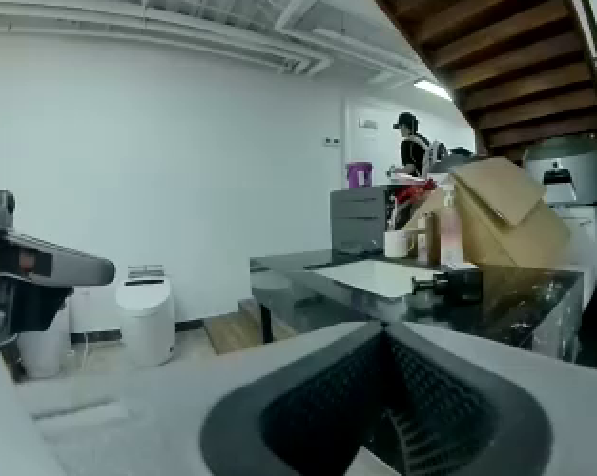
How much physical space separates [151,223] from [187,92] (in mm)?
1180

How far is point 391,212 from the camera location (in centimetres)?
131.4

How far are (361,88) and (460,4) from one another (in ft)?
6.111

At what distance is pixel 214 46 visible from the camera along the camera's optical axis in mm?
2411

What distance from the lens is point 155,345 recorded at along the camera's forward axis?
194.0 centimetres

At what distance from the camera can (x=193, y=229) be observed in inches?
102.26

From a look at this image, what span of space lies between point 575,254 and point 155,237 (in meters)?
2.845

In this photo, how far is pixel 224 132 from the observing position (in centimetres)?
263.6

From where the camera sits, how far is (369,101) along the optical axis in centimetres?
325.5

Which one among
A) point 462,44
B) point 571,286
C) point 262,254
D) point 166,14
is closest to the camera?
point 571,286

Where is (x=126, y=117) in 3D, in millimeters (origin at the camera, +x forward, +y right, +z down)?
(2290, -1502, -937)

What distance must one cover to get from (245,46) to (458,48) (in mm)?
1874

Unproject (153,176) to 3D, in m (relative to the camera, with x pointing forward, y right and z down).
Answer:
(2.430, -1.238, -0.478)

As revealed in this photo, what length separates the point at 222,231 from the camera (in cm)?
269.3

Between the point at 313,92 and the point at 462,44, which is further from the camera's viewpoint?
the point at 313,92

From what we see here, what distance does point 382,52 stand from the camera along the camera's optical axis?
2.376 m

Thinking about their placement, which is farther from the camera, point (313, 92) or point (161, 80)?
point (313, 92)

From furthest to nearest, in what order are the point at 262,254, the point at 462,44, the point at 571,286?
the point at 262,254, the point at 462,44, the point at 571,286

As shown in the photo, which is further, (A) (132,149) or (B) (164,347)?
(A) (132,149)

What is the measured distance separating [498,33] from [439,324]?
2148mm

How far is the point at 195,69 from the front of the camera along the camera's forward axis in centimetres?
247.0

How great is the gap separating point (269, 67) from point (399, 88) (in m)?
1.866

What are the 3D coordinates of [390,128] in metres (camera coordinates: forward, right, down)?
(3.418, 1.141, -1.422)
